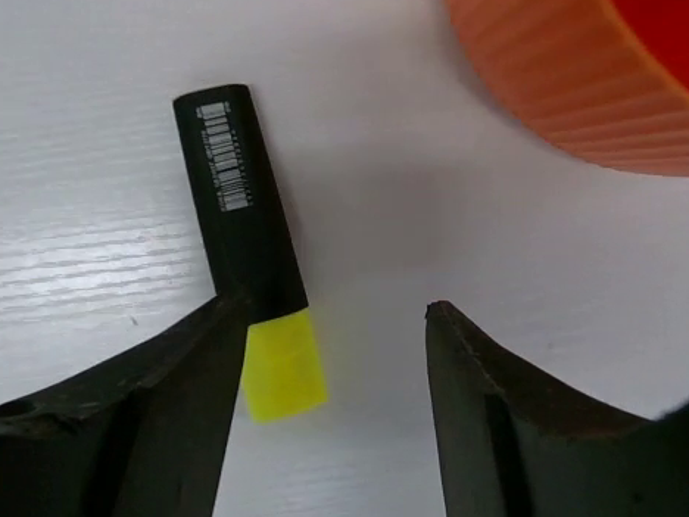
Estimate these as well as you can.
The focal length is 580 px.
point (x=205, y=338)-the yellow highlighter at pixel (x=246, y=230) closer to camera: point (x=205, y=338)
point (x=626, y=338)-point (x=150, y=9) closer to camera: point (x=150, y=9)
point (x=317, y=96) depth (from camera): 188 mm
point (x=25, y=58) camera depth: 177 mm
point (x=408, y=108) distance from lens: 192 mm
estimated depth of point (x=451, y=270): 200 mm
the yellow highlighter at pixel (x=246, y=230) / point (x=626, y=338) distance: 143 mm
